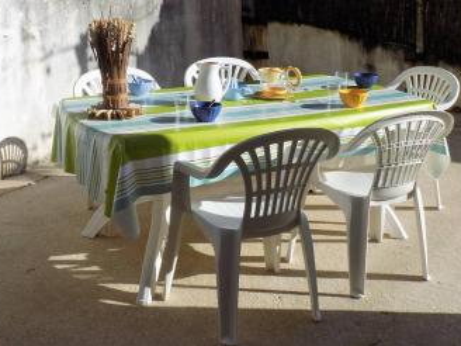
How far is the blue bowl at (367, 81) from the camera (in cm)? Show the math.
Edge pixels: (353, 79), (378, 80)
Real size ≈ 13.7 cm
Apparent size = sqrt((378 - 353)^2 + (80 - 79)^2) = 25 px
Focal length ≈ 690 px
Depth = focal length * real size / apparent size = 690 * 13.7 / 25 = 378.1 cm
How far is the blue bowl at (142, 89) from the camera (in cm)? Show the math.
Edge pixels: (128, 87), (154, 87)
Real size ≈ 13.2 cm
Apparent size = 154 - 128 = 26 px
Depth = focal length * real size / apparent size = 690 * 13.2 / 26 = 350.3 cm
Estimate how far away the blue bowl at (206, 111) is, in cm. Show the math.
Edge pixels: (190, 109), (222, 109)
Real size ≈ 13.3 cm
Apparent size = 222 - 190 = 32 px
Depth = focal length * real size / apparent size = 690 * 13.3 / 32 = 286.8 cm
